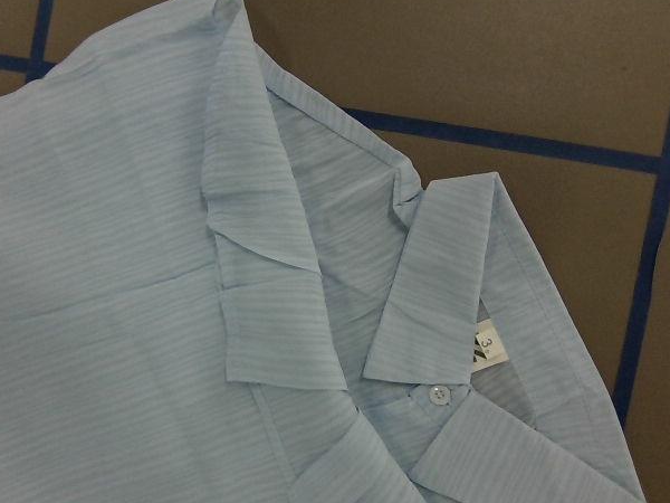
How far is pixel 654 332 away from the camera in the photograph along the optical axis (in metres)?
0.29

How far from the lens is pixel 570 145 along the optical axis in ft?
0.97

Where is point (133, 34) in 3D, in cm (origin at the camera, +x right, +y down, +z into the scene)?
(-12.5, -13.5, 31.9)

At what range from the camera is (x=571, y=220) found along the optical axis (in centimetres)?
29.7

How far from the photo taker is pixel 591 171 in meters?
0.30

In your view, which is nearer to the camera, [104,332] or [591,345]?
[591,345]

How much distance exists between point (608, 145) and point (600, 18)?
74 mm

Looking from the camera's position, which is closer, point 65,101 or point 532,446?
point 532,446

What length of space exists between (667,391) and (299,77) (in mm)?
279

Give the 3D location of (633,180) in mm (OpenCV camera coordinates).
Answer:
(170, -40, 294)

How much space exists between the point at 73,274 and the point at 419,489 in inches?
9.55

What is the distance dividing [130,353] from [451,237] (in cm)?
20.5

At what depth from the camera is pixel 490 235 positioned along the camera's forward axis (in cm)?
29.5

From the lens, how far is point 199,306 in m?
0.31

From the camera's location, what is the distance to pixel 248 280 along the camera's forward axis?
310mm

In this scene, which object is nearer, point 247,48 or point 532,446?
point 532,446

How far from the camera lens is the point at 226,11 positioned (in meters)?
0.31

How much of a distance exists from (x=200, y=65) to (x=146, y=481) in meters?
0.25

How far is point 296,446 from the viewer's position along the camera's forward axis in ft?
0.98

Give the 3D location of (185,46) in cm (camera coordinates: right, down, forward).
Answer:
(-9.1, -12.5, 31.6)

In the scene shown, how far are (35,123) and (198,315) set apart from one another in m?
0.16
